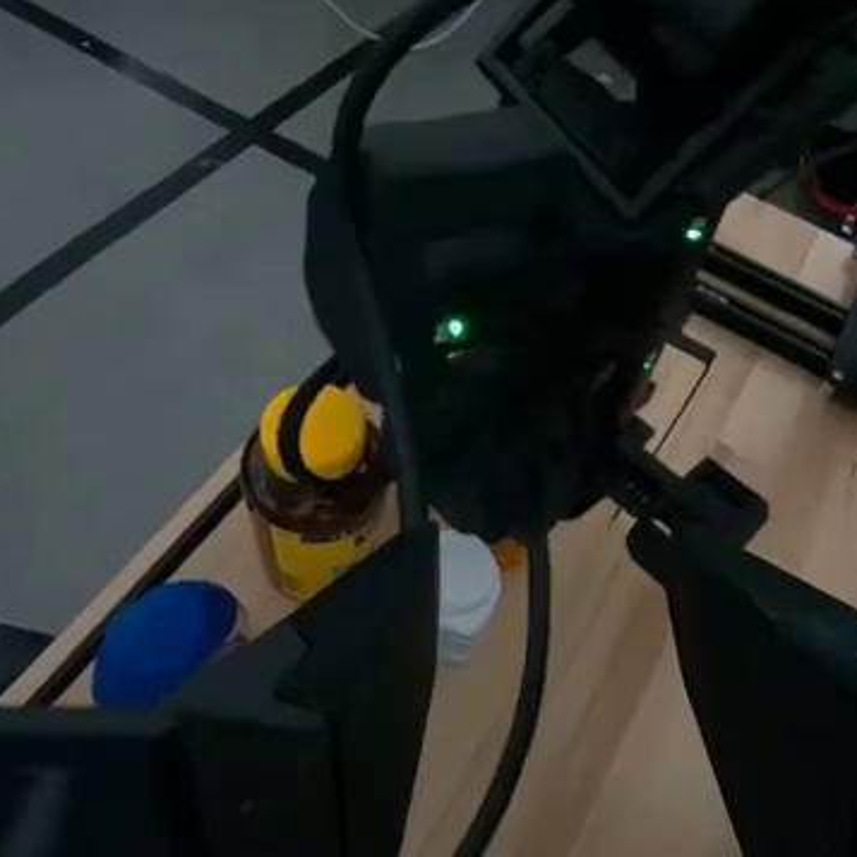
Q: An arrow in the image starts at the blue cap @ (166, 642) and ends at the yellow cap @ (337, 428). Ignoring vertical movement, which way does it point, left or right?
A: right
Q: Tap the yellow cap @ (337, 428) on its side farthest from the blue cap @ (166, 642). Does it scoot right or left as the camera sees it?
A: left
